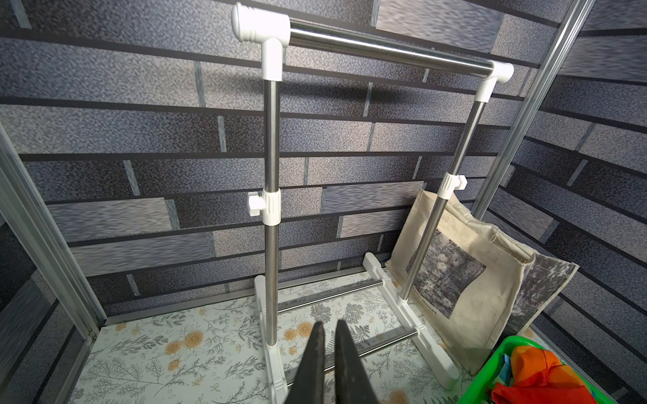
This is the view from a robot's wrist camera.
jaws-to-rack at (272, 140) translation	left: 6.8 cm; up: 2.4 cm; forward: 21.9 cm
